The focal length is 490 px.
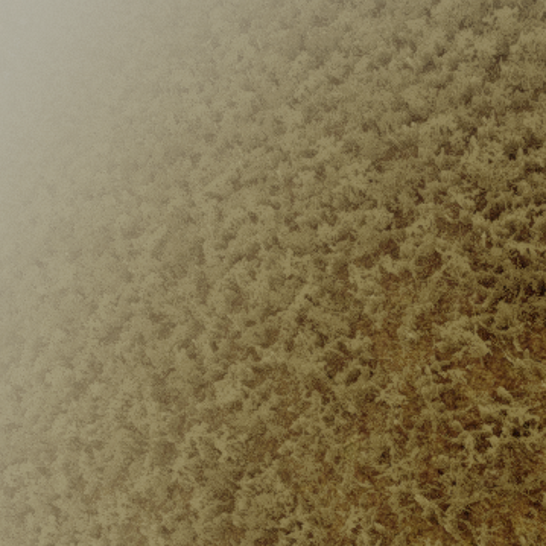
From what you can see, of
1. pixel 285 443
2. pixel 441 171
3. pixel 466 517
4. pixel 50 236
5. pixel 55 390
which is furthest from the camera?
pixel 50 236

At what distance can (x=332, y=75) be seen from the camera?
37.2 ft

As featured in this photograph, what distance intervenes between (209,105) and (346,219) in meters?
6.98

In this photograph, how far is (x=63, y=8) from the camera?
25883mm

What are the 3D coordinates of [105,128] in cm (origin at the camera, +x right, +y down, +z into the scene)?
(-561, -481, 1555)

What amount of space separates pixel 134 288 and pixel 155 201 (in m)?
2.52

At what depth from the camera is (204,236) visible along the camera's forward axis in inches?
416

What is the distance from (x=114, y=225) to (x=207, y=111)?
4037mm

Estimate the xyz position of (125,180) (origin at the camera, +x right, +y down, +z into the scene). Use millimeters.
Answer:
(-4344, -2703, 13705)

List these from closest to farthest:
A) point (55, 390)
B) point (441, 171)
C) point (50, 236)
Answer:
point (441, 171), point (55, 390), point (50, 236)

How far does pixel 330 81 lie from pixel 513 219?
595 centimetres

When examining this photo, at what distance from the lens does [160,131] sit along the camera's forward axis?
561 inches

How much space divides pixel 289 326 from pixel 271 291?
687mm

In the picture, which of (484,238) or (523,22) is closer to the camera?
(484,238)

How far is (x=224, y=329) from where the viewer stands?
9.49 m

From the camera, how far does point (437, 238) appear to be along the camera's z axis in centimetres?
799

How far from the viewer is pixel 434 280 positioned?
25.2 ft

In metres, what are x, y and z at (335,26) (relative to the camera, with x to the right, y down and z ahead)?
(1.44, -6.05, 12.32)

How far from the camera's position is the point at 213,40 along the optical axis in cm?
1548

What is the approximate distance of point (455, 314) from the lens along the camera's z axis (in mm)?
7245

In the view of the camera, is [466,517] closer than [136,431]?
Yes

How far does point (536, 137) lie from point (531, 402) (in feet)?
13.8

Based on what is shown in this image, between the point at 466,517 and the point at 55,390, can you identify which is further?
the point at 55,390
